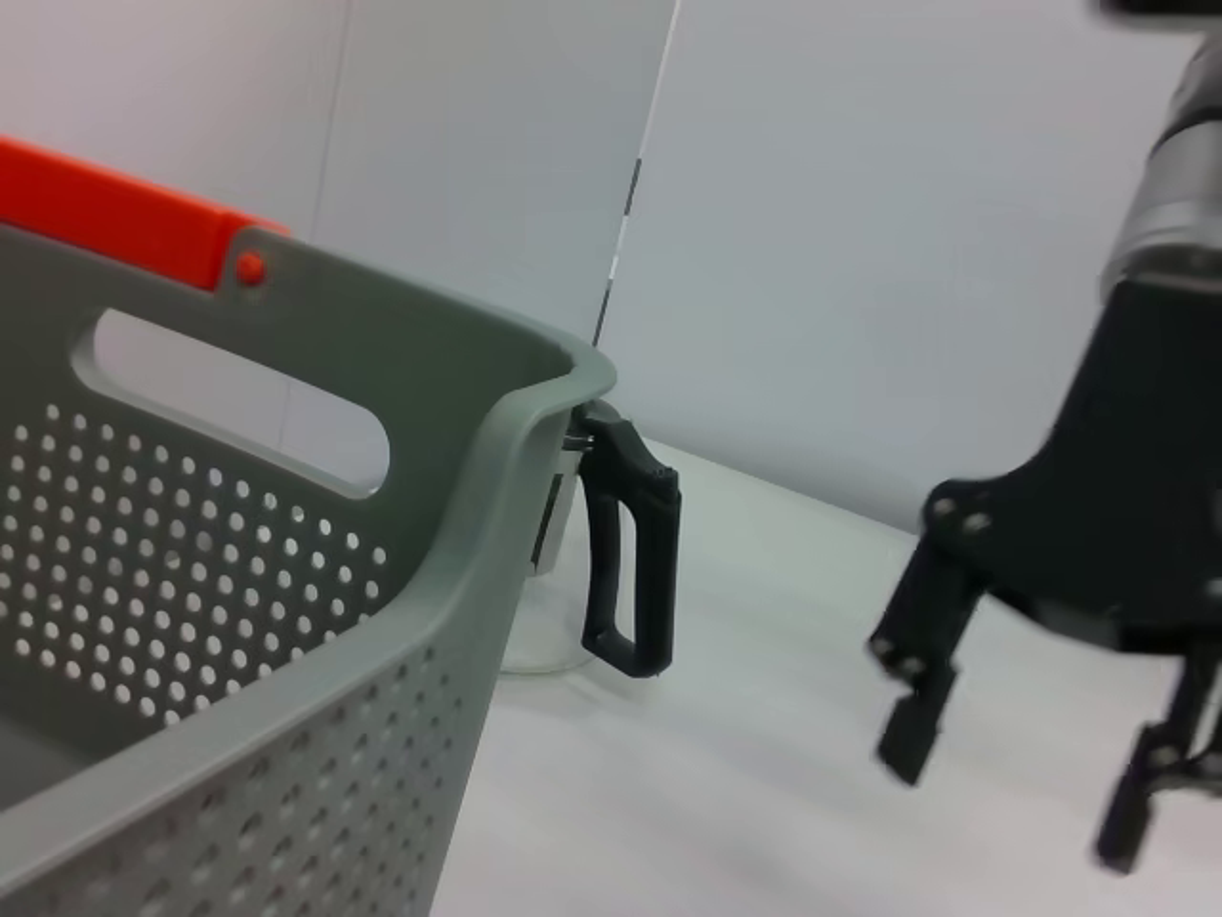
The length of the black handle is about 109 mm.
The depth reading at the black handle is 477 mm.
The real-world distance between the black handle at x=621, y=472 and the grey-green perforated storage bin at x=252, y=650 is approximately 181 mm.
